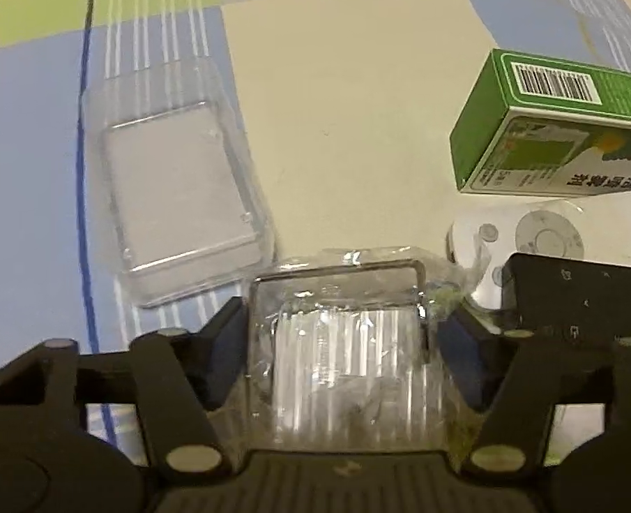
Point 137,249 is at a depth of 7.2 in.
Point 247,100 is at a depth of 8.5 in.
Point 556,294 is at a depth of 6.5 in.
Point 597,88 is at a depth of 6.7 in.
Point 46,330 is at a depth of 6.6 in.
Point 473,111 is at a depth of 7.5 in.
